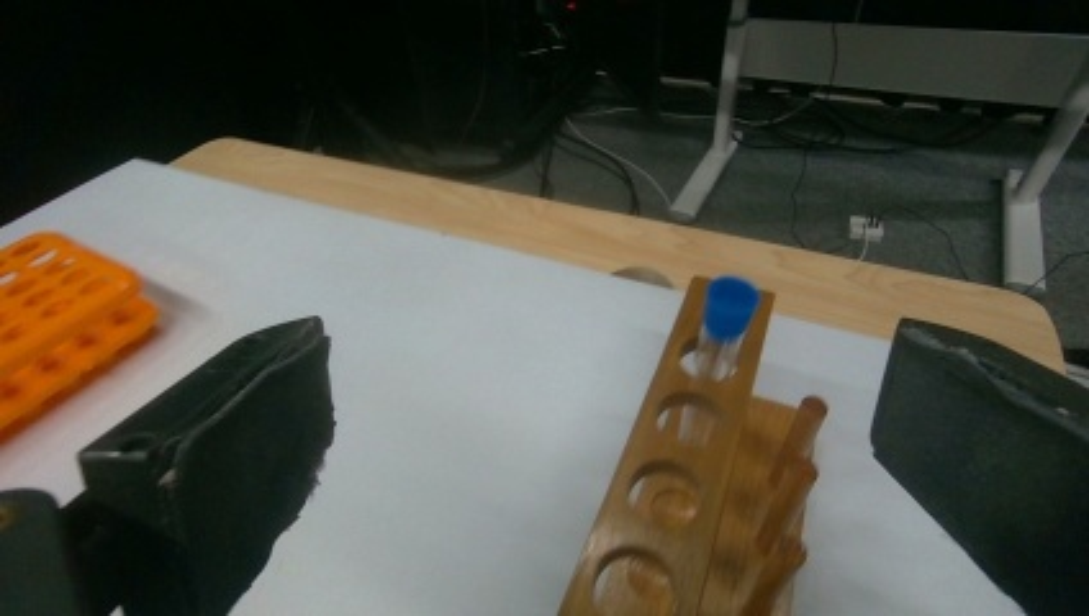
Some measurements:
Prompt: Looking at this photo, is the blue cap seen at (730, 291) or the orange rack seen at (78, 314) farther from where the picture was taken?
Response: The orange rack.

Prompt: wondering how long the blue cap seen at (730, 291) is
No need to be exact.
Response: Approx. 0.02 m.

